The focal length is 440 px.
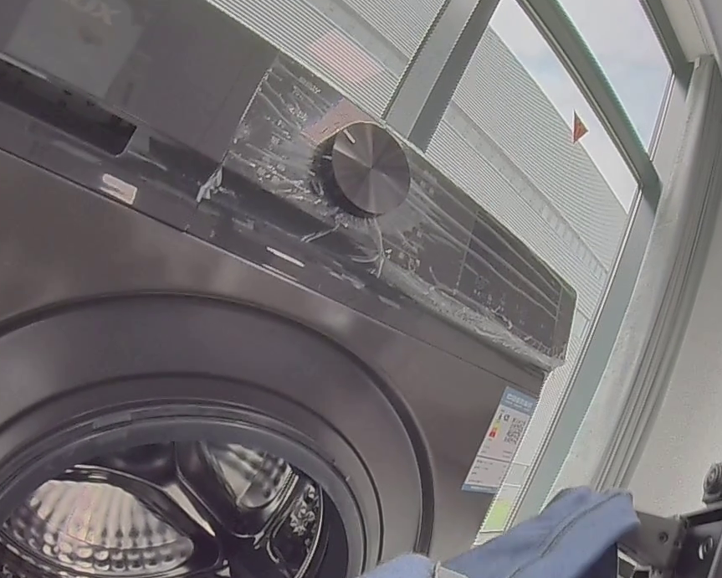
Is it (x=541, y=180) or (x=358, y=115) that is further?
(x=541, y=180)

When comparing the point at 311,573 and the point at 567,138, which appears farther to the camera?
the point at 567,138

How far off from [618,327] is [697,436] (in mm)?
725

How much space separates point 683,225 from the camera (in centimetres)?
164.0

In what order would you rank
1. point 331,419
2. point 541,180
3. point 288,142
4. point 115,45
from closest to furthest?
point 115,45 → point 288,142 → point 331,419 → point 541,180

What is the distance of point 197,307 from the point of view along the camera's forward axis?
245mm

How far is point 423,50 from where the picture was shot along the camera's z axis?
1.15 m

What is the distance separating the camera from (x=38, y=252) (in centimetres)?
19.6

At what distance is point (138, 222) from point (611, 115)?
1.82m

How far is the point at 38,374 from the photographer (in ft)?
0.68

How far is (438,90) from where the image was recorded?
3.510 ft

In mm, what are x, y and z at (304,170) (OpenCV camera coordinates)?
(-33, -70, 255)

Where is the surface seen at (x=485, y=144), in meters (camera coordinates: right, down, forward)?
(0.372, -0.450, 1.282)

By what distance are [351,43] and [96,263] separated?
1.10m

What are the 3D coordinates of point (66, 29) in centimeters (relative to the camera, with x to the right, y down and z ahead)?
(-14.6, -12.9, 17.9)

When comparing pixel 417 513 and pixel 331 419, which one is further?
pixel 417 513

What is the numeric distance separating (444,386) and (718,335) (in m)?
2.19

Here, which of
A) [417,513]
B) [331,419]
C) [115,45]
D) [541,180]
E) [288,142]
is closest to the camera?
[115,45]

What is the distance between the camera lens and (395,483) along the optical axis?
344 mm

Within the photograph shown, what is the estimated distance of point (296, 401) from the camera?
0.29 metres

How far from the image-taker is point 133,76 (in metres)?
0.20

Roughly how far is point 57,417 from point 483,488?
0.38 m

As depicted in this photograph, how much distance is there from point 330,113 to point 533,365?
295 millimetres
